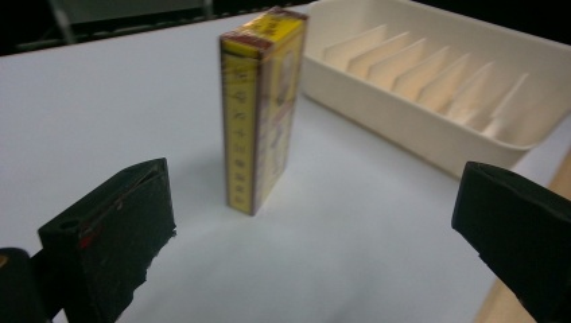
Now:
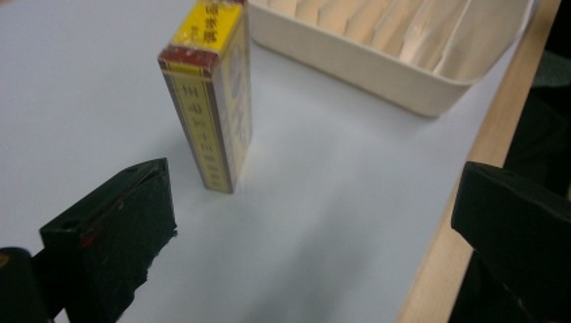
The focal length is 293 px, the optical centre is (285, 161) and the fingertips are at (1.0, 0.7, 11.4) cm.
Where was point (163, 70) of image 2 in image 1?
[220, 49]
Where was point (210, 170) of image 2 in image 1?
[237, 180]
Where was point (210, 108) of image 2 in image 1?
[254, 97]
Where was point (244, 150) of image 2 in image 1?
[275, 176]
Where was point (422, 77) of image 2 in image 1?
[468, 137]
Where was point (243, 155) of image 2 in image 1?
[272, 180]
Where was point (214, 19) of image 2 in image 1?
[276, 23]
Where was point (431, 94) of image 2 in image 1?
[478, 157]
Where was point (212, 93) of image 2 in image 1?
[260, 78]
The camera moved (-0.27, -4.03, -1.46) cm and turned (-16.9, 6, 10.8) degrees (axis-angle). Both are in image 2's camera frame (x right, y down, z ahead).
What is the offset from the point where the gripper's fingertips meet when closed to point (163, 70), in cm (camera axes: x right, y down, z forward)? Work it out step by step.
In image 1: (220, 49)
Lens distortion: small
Corrected for the turn = (220, 49) rotated by (16.9, -6, -10.8) degrees = (138, -51)
Parallax in y = -51 - 70 = -121 px
Pixels from centre = -51 - 161 = -212 px
Depth = (focal length · move down - pixels from centre · move ahead) / parallax = (293 · (-4.03) - (-212) · (-1.46)) / (-121) = (-1180.79 - 309.52) / (-121) = -1490.31 / (-121) = 12.3 cm
Right of the camera = (x - centre x) · depth / focal length = (163 - 285) · 12.3 / 293 = -5.1 cm
Down from the camera = (y - centre y) · depth / focal length = (70 - 161) · 12.3 / 293 = -3.8 cm
From the fingertips = (right, down, depth) - fingertips = (-5.1, -3.8, 12.3) - (1.0, 0.7, 11.4) = (-6.1, -4.5, 0.9) cm
Between the fingers? no
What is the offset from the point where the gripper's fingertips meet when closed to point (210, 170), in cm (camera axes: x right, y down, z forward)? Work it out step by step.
In image 1: (237, 180)
Lens distortion: small
Corrected for the turn = (237, 180) rotated by (16.9, -6, -10.8) degrees = (200, 104)
Parallax in y = 104 - 170 = -66 px
Pixels from centre = 104 - 161 = -57 px
Depth = (focal length · move down - pixels from centre · move ahead) / parallax = (293 · (-4.03) - (-57) · (-1.46)) / (-66) = (-1180.79 - 83.22) / (-66) = -1264.01 / (-66) = 19.2 cm
Right of the camera = (x - centre x) · depth / focal length = (210 - 285) · 19.2 / 293 = -4.9 cm
Down from the camera = (y - centre y) · depth / focal length = (170 - 161) · 19.2 / 293 = 0.6 cm
From the fingertips = (right, down, depth) - fingertips = (-4.9, 0.6, 19.2) - (1.0, 0.7, 11.4) = (-5.9, -0.1, 7.8) cm
Between the fingers? no
